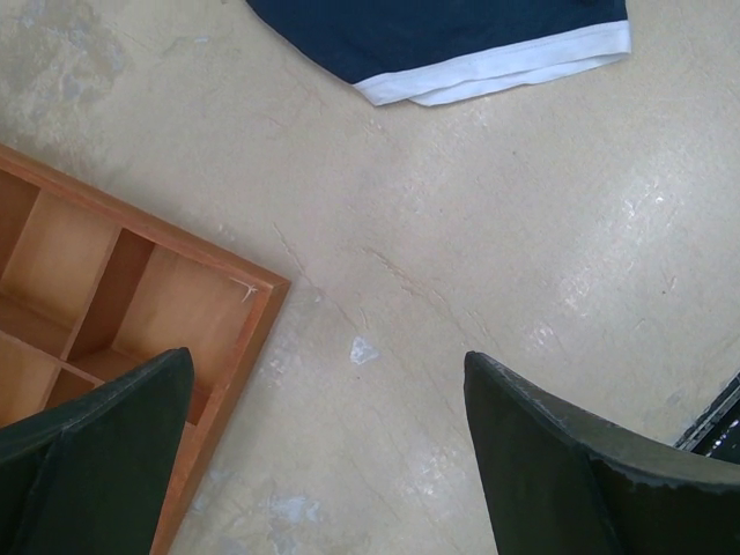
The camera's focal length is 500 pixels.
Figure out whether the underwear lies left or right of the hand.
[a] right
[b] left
[a]

